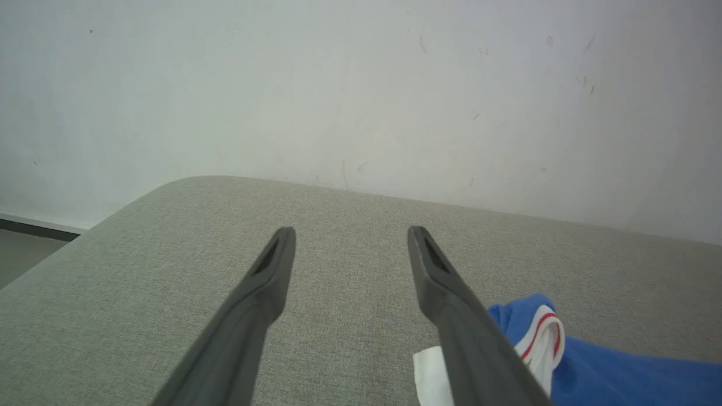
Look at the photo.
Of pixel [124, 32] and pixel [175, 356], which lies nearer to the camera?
pixel [175, 356]
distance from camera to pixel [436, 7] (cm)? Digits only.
44.7
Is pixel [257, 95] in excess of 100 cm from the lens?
nope
